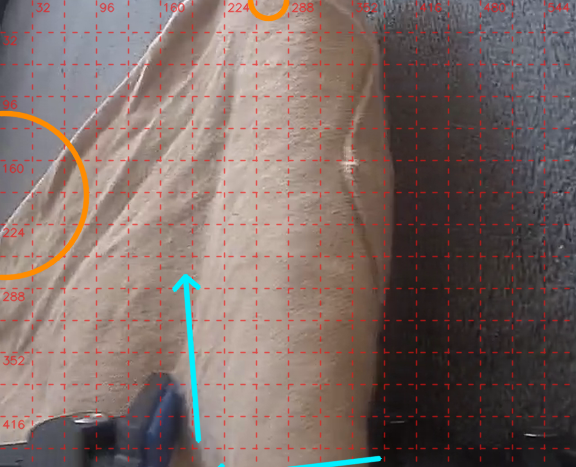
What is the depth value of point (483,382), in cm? 14.0
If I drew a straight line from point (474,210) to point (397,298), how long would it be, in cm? 3.0
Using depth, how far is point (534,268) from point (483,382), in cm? 2.7
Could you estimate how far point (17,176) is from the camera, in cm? 47.7
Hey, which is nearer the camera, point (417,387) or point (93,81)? point (417,387)
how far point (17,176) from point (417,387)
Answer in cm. 40.7
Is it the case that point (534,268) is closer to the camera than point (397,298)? Yes
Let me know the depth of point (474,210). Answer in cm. 15.4
